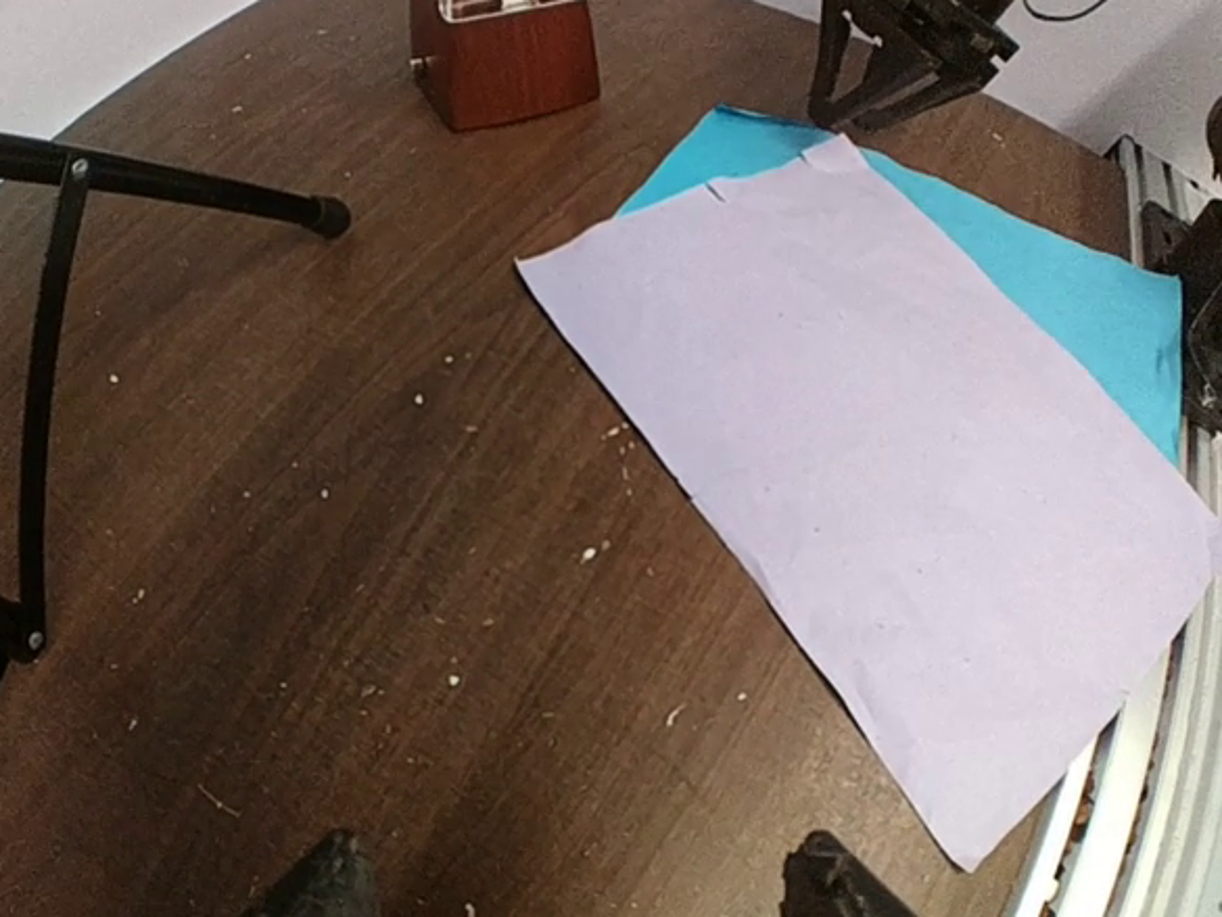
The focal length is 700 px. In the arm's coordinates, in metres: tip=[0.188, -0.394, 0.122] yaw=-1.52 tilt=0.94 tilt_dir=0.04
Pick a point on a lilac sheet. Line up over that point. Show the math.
Lilac sheet: at (888, 445)
Going straight down, the gripper lands at: (575, 871)
Error right in the picture ≈ 0.122 m
Error up in the picture ≈ 0.147 m
Picture right, in the arm's axes = (cos(yaw), sin(yaw)) = (cos(-1.52), sin(-1.52)) = (0.051, -0.999)
Picture up, in the arm's axes = (-sin(yaw), cos(yaw)) = (0.999, 0.051)
Move = error right × picture right + error up × picture up = 0.122 × (0.051, -0.999) + 0.147 × (0.999, 0.051) = (0.153, -0.114) m
Goal = tip + move = (0.188, -0.394) + (0.153, -0.114) = (0.341, -0.508) m
Length of the move = √(0.153² + (-0.114)²) = 0.191 m
Already lined up (within 0.02 m)? 0.191 ≥ 0.02, so no
